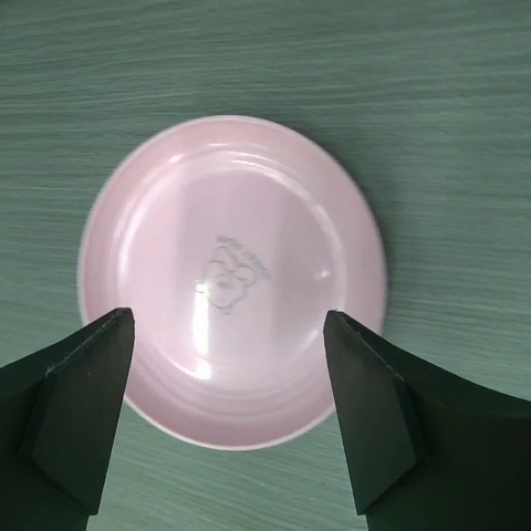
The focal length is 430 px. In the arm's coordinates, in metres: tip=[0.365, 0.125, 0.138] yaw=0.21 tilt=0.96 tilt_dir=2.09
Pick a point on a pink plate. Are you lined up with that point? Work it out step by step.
Pink plate: pixel (231, 278)
Where the gripper would land if lowered straight down: (309, 299)
Offset right in the picture ≈ -0.049 m
Offset up in the picture ≈ 0.013 m
Picture right, in the arm's axes = (cos(yaw), sin(yaw)) = (cos(0.21), sin(0.21)) = (0.978, 0.208)
Picture up, in the arm's axes = (-sin(yaw), cos(yaw)) = (-0.208, 0.978)
Move = offset right · picture right + offset up · picture up = -0.049 · (0.978, 0.208) + 0.013 · (-0.208, 0.978) = (-0.051, 0.003) m
New position = tip + move = (0.365, 0.125) + (-0.051, 0.003) = (0.314, 0.128) m
Distance to move = √((-0.051)² + 0.003²) = 0.051 m
Lined up (within 0.02 m)? 0.051 ≥ 0.02, so no
